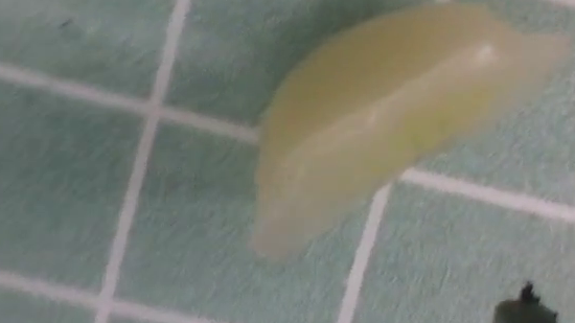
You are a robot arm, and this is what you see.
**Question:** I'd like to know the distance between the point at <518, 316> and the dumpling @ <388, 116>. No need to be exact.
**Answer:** 62 mm

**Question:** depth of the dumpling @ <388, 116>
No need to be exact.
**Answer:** 162 mm

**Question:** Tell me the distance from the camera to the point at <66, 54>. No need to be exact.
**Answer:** 184 mm

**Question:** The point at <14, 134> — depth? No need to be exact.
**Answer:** 186 mm

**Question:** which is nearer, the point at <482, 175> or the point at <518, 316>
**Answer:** The point at <518, 316>

